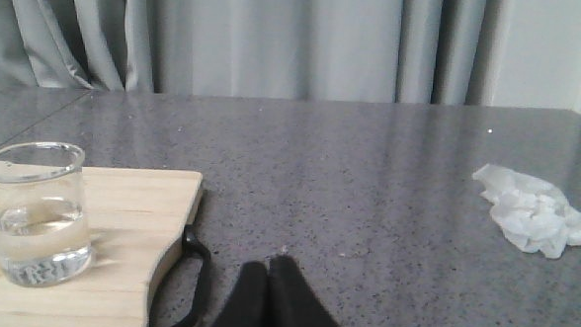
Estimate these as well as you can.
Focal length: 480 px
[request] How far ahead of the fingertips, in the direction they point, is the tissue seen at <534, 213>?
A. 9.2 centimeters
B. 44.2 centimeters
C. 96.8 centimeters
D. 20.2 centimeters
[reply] D
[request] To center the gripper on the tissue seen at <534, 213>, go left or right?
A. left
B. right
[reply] B
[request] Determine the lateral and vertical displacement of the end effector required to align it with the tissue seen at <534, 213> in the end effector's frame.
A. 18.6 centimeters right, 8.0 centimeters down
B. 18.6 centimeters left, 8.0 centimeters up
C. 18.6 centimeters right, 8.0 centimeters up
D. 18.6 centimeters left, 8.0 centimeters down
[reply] A
